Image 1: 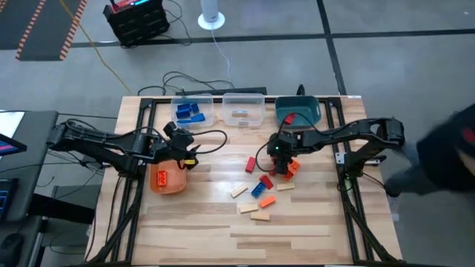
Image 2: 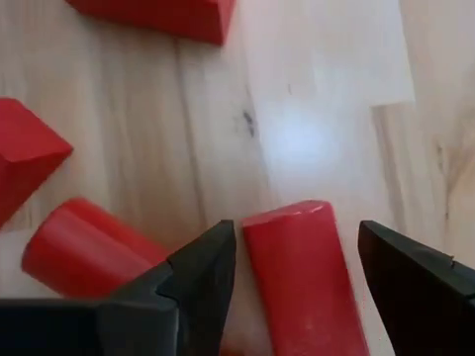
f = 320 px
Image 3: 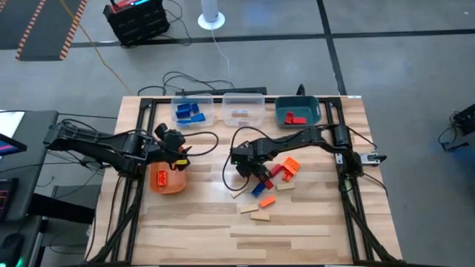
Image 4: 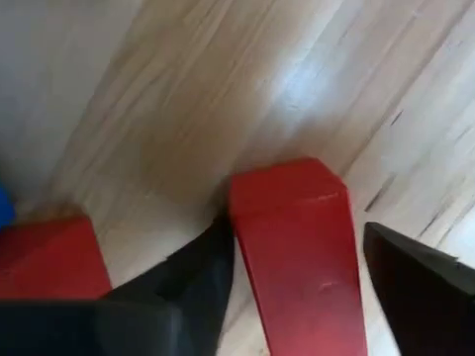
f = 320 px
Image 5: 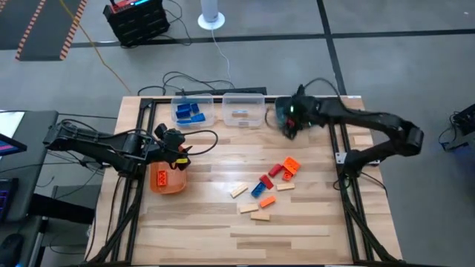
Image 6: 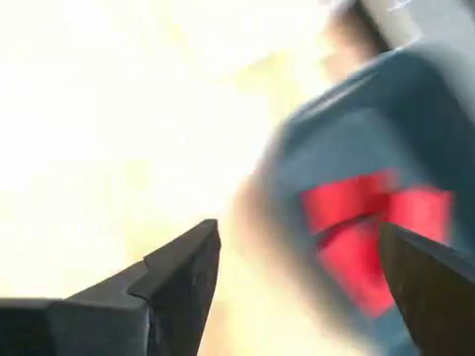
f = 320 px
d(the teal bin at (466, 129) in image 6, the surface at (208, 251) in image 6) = 202 millimetres
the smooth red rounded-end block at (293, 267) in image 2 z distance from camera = 97 millimetres
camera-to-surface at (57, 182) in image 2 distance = 131 millimetres
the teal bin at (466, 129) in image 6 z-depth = 201 millimetres
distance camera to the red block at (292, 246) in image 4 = 79 millimetres
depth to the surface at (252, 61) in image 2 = 133 millimetres
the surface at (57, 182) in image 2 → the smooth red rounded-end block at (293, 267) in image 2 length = 95 millimetres
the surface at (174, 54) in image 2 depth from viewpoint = 133 millimetres
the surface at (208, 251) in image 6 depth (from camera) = 93 millimetres
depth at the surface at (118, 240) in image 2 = 105 millimetres
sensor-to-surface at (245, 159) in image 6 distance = 241 millimetres
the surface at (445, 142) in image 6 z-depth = 220 millimetres
